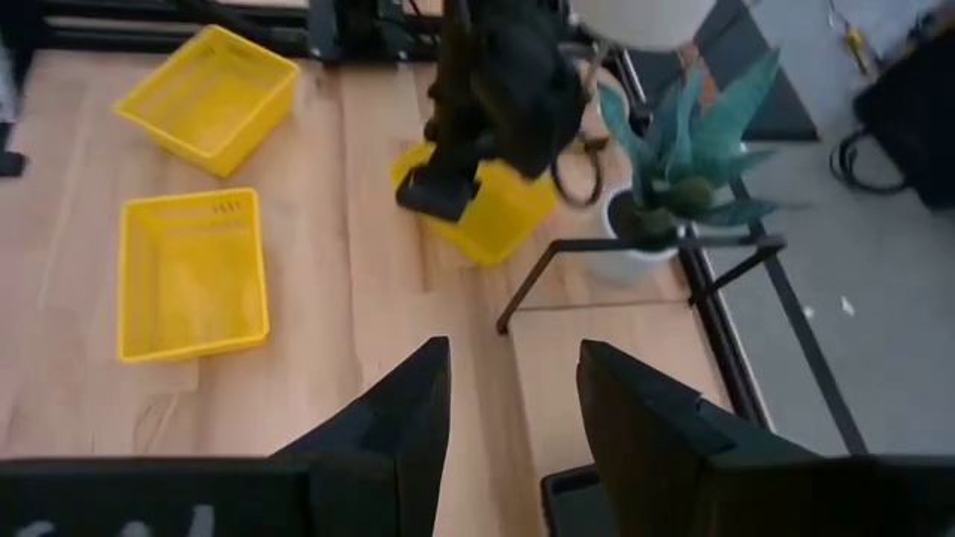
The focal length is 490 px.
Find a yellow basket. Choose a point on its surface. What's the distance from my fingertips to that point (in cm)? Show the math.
Where the fingertips would meet: pixel (521, 354), depth ≈ 10.9 cm
Yellow basket: pixel (211, 103), depth ≈ 55.7 cm
Ahead = object depth - fingertip depth = 55.7 - 10.9 = 44.8 cm
Right of the fingertips ≈ -31.5 cm
Down from the fingertips ≈ -21.3 cm
Total distance = sqrt(ahead^2 + right^2 + down^2) = sqrt(44.8^2 + (-31.5)^2 + (-21.3)^2) = 58.8 cm
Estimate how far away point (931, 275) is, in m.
1.831
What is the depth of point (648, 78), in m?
0.721
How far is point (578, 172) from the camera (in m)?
0.625
